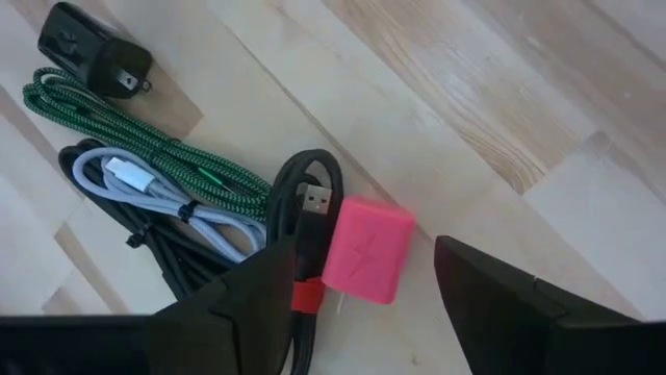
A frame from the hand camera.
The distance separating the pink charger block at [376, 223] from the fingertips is three centimetres.
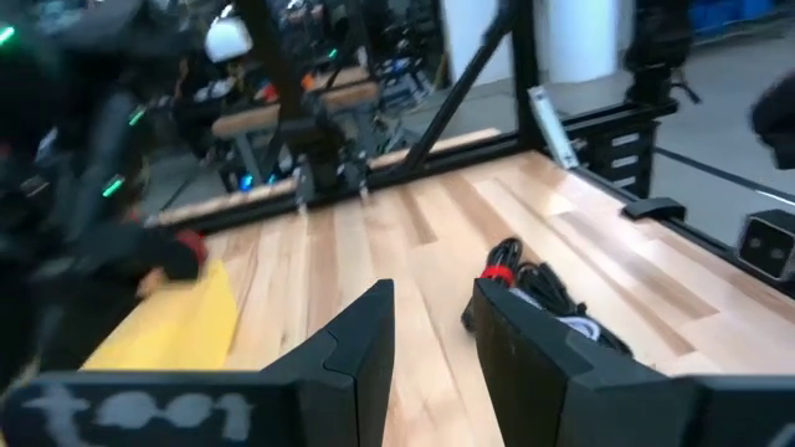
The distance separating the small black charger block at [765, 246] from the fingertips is thirty-seven centimetres.
